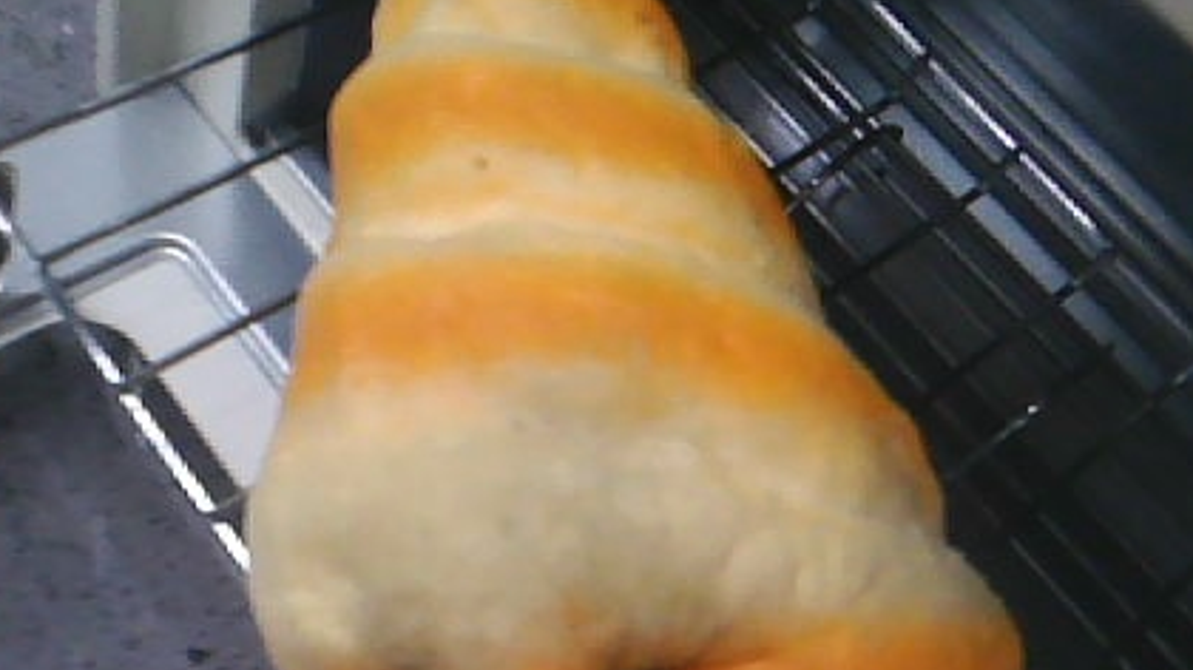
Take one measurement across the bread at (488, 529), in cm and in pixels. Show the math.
Real size ≈ 5.4 cm
Edge pixels: (271, 655), (830, 333)
Apparent size = √((830 - 271)² + (655 - 333)²) = 645 px
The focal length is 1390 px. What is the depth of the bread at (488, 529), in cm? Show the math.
Depth = focal length · real size / apparent size = 1390 · 5.4 / 645 = 11.6 cm
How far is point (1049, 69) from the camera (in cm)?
30.3
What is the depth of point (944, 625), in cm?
11.3
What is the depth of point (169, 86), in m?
0.27
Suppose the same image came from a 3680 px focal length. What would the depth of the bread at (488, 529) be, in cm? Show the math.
Depth = focal length · real size / apparent size = 3680 · 5.4 / 645 = 30.8 cm
